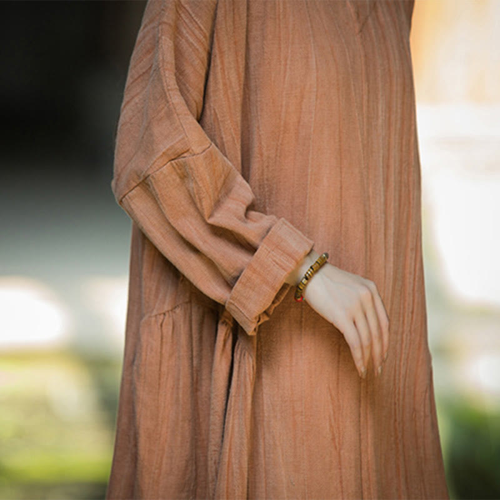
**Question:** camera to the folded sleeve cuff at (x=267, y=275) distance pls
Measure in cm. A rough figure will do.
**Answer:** About 122 cm from the camera.

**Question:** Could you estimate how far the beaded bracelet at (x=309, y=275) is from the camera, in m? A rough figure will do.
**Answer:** 1.24 m or so.

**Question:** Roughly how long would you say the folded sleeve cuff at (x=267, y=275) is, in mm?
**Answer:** I'd say 135 mm.

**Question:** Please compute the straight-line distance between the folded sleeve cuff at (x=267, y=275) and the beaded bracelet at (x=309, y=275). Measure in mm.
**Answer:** Roughly 55 mm.

